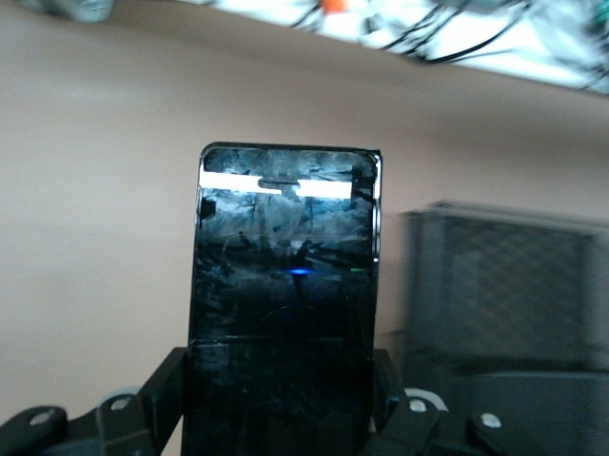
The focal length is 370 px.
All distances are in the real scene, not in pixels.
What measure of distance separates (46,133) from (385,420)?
0.41m

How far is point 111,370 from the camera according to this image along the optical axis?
1.165 ft

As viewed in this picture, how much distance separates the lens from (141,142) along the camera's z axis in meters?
0.38

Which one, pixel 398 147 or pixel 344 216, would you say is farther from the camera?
pixel 398 147

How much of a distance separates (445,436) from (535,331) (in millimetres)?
404

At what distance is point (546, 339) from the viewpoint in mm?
430

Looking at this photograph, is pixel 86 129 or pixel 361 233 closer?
pixel 361 233

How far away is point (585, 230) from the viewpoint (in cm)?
44.8

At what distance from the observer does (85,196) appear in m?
0.37

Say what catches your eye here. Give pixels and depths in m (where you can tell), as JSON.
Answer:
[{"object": "phone", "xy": [285, 286], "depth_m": 0.139}, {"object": "mesh tray", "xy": [505, 286]}]

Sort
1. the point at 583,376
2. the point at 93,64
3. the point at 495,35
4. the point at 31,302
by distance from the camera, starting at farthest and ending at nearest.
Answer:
the point at 495,35 → the point at 93,64 → the point at 31,302 → the point at 583,376

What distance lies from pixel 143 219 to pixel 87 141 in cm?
9.8

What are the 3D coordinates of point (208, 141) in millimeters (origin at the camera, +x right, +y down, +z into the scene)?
(-104, -94, 390)

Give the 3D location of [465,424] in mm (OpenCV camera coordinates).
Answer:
(47, 58, 108)

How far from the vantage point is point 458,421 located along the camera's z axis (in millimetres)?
111

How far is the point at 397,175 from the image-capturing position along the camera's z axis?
0.42 metres

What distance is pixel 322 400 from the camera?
0.14m

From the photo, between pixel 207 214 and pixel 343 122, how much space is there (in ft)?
1.01
